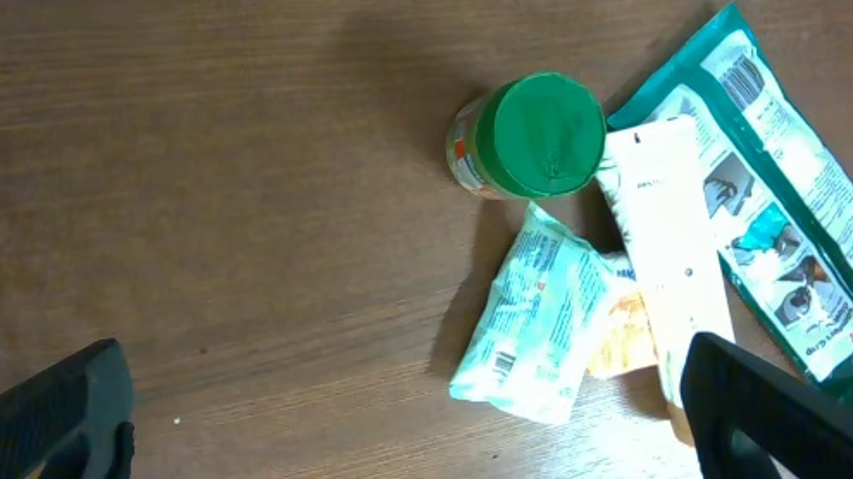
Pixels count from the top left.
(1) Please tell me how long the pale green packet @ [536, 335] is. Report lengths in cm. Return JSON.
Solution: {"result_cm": 12}
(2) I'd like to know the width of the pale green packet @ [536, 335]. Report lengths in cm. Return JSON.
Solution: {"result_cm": 7}
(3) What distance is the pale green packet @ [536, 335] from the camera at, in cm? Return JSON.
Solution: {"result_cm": 34}
